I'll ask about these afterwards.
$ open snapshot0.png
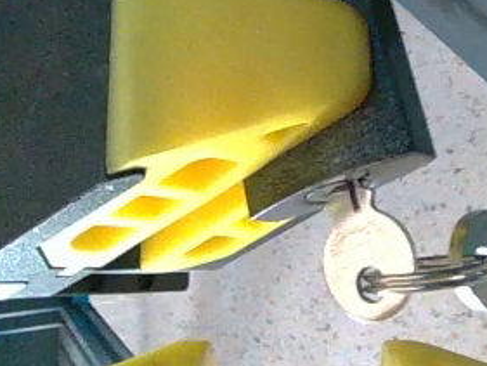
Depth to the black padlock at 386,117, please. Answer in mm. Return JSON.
{"result_mm": 96}

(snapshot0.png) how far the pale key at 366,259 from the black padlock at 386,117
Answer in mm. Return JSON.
{"result_mm": 21}

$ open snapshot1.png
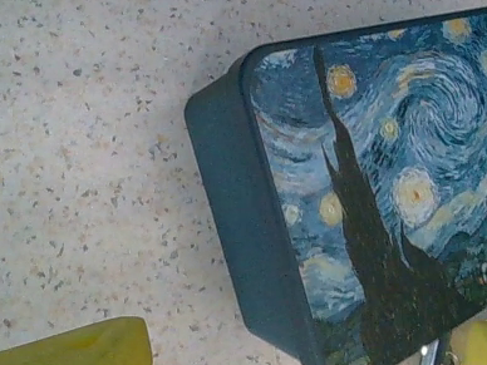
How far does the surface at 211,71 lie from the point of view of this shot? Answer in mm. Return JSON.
{"result_mm": 238}

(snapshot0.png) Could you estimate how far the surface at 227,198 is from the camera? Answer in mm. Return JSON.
{"result_mm": 121}

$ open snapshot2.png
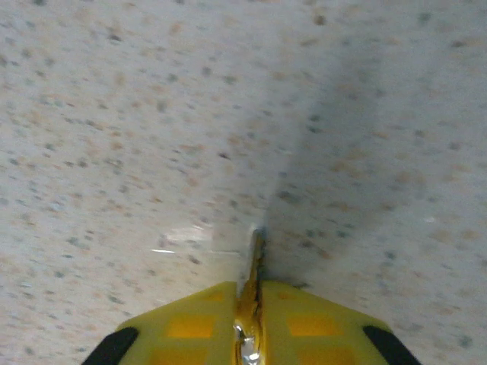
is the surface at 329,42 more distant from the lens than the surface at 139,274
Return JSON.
{"result": false}

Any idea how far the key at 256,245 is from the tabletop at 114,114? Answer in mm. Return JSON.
{"result_mm": 57}

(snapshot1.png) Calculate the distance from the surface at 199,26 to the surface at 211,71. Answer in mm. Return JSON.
{"result_mm": 22}

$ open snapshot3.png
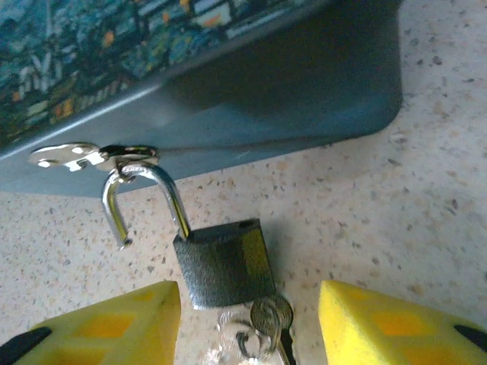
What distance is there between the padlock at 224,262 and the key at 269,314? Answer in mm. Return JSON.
{"result_mm": 28}

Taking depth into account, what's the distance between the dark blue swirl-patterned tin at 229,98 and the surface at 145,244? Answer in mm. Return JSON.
{"result_mm": 110}

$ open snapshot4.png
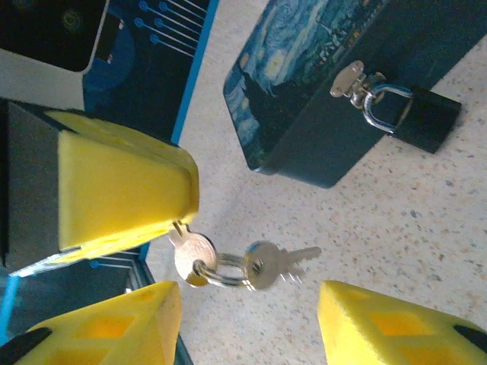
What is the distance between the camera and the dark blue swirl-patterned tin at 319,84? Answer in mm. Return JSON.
{"result_mm": 170}

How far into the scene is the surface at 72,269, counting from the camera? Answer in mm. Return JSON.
{"result_mm": 671}

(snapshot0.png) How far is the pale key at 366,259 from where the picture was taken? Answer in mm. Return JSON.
{"result_mm": 101}

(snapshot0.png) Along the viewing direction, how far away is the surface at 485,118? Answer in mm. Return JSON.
{"result_mm": 218}

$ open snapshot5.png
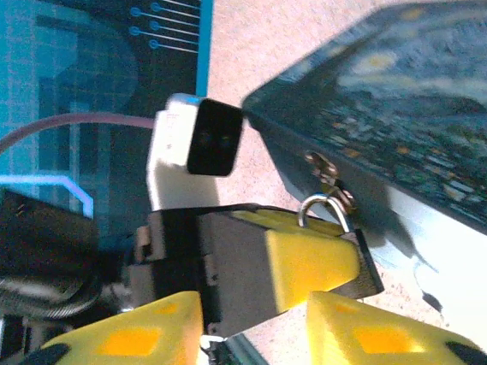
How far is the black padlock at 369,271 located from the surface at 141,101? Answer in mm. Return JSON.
{"result_mm": 663}

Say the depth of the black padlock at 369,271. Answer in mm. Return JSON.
{"result_mm": 139}

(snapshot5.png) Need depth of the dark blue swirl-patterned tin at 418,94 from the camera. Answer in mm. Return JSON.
{"result_mm": 136}

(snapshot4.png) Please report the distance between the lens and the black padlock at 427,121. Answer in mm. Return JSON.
{"result_mm": 169}

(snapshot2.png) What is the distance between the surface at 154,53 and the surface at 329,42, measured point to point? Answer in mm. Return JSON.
{"result_mm": 45}

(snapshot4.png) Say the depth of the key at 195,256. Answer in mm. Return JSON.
{"result_mm": 101}

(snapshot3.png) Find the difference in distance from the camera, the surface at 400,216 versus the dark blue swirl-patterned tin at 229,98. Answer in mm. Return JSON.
{"result_mm": 33}

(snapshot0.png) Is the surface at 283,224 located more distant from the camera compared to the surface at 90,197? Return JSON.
{"result": true}

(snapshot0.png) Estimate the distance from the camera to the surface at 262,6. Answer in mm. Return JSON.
{"result_mm": 96}

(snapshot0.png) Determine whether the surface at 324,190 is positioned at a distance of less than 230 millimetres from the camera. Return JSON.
{"result": true}

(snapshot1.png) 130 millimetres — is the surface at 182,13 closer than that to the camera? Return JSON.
{"result": false}

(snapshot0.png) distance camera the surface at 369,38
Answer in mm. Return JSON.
{"result_mm": 99}

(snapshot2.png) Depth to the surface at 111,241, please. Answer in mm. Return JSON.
{"result_mm": 100}

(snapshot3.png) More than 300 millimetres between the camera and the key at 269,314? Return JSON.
{"result": false}

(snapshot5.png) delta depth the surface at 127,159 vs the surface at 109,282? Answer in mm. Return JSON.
{"result_mm": 500}

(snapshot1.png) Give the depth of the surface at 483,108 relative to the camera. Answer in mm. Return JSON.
{"result_mm": 207}

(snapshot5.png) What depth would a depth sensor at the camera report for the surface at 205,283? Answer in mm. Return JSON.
{"result_mm": 169}

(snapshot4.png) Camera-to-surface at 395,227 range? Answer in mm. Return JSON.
{"result_mm": 191}

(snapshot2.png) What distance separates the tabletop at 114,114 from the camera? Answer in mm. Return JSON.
{"result_mm": 87}

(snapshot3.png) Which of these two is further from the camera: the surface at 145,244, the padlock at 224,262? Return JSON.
{"result": "surface at 145,244"}

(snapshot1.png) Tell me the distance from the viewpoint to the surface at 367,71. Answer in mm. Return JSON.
{"result_mm": 183}

